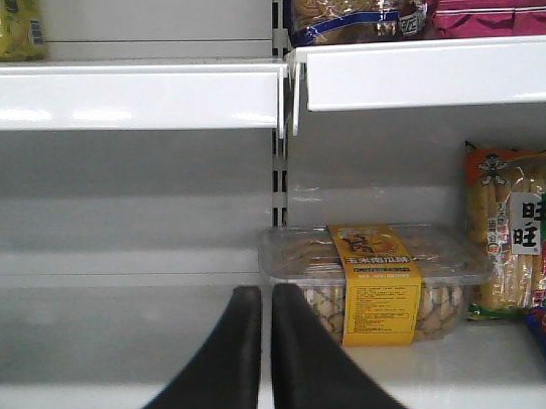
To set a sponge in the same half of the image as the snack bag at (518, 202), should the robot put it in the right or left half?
Right.

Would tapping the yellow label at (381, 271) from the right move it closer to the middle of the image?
Yes.

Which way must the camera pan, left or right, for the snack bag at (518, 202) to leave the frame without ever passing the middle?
Left.

